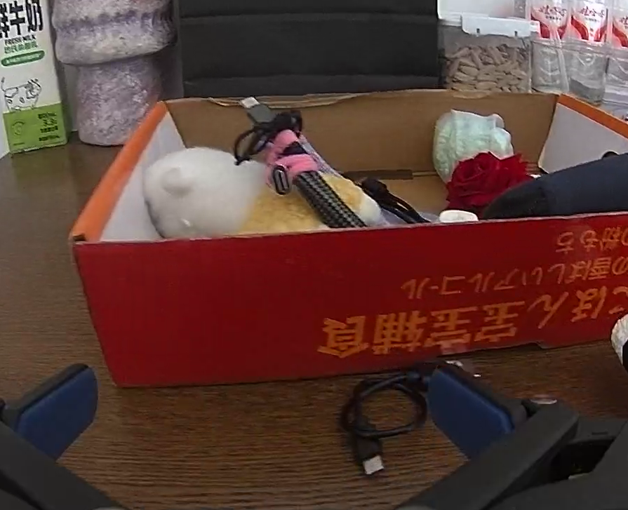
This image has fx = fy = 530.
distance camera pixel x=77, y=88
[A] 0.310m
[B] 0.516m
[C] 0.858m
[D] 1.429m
B

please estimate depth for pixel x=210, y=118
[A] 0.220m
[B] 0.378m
B

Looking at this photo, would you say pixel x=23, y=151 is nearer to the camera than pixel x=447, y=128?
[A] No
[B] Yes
A

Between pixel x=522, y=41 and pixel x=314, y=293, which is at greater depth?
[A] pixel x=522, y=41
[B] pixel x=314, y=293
A

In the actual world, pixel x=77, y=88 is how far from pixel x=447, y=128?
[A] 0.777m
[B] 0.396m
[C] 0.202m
B

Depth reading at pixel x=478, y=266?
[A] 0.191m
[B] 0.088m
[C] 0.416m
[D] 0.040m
A

